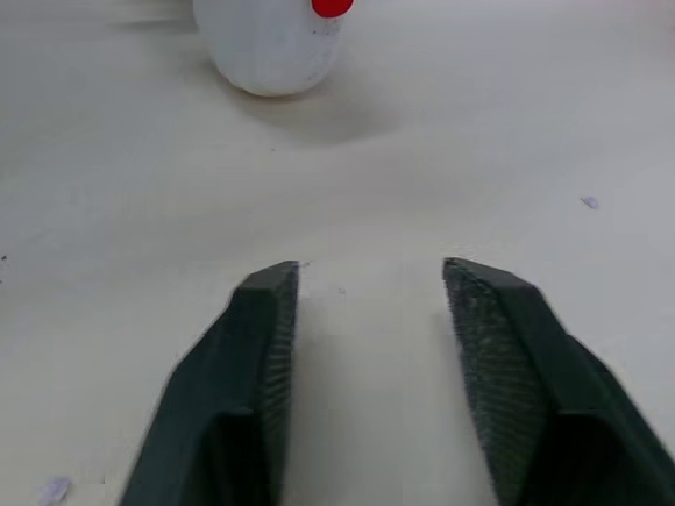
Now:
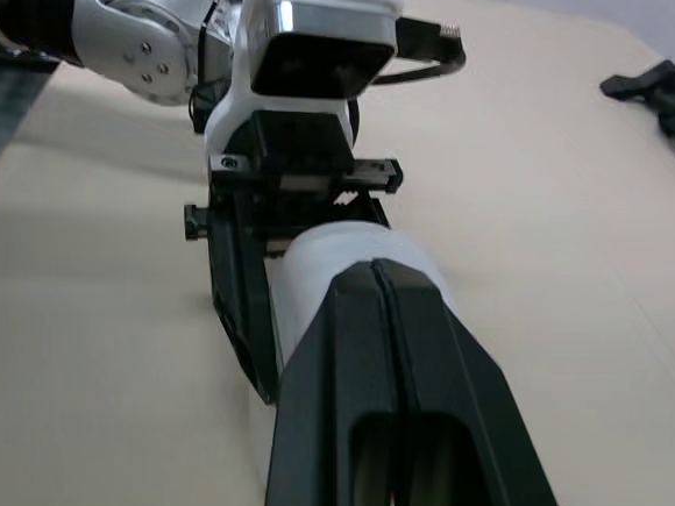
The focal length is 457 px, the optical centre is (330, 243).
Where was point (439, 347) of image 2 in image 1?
on the gripper
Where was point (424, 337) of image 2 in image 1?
on the gripper
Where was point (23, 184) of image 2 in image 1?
out of view
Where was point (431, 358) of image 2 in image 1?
on the gripper
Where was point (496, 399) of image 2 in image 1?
on the gripper
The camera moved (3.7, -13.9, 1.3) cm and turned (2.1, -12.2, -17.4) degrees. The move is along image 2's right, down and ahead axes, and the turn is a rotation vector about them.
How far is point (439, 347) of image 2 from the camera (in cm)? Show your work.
Match in image 1: it moves with the camera, so can't triangulate
Estimated depth ≈ 6.4 cm
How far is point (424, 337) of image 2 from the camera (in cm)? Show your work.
Match in image 1: it moves with the camera, so can't triangulate
Estimated depth ≈ 6.5 cm
